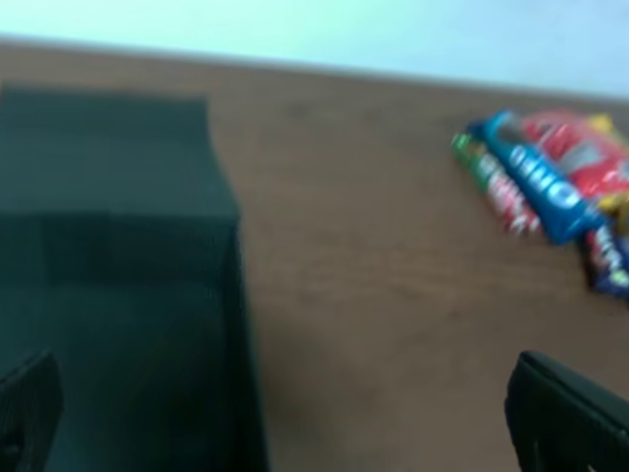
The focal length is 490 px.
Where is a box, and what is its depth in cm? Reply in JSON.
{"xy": [56, 246], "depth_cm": 30.3}
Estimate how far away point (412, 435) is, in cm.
31.3
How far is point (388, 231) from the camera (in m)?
0.441
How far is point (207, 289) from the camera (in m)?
0.353
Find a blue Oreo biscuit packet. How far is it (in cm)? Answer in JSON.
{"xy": [568, 212], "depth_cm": 46.6}
